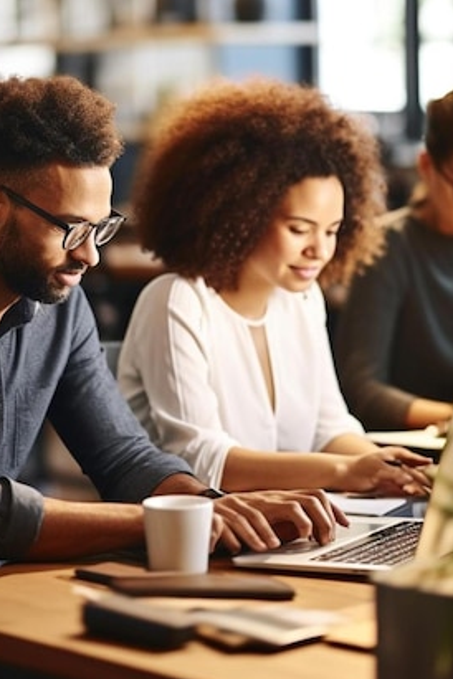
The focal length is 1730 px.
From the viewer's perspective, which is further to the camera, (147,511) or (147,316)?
(147,316)

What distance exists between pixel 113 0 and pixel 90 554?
803cm

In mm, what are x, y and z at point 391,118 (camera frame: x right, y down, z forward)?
(937, -1261, 9834)

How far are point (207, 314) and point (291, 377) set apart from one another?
240mm

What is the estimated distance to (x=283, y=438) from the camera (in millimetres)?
3309

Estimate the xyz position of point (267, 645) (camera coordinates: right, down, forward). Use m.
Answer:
(0.04, 0.31, 1.80)

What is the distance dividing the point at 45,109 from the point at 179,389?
27.5 inches

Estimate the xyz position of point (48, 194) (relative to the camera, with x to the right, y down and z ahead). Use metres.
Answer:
(-0.26, -0.21, 2.48)

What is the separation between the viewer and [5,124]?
251cm

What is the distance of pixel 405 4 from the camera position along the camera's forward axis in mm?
9773

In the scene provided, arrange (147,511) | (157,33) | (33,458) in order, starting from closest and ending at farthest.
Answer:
(147,511) → (33,458) → (157,33)

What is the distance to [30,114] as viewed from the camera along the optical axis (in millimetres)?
2509

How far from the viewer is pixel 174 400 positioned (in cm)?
303

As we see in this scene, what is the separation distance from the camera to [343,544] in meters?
2.36

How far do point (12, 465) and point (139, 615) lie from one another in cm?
83

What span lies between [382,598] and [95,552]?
686mm

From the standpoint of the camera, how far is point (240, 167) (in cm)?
319

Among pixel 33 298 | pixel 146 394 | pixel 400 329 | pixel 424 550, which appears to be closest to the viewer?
pixel 424 550

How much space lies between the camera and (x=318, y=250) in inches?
123

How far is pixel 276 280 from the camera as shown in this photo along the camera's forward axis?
318 cm

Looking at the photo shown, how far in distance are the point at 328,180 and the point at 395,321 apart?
99cm

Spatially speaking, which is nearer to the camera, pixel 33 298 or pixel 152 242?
pixel 33 298

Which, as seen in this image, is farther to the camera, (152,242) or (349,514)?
(152,242)
